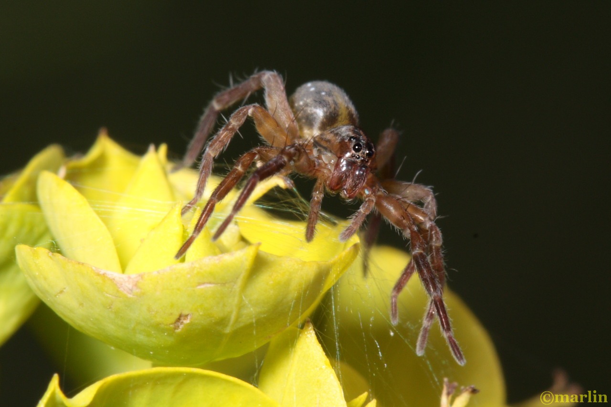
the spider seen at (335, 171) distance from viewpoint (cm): 3.1
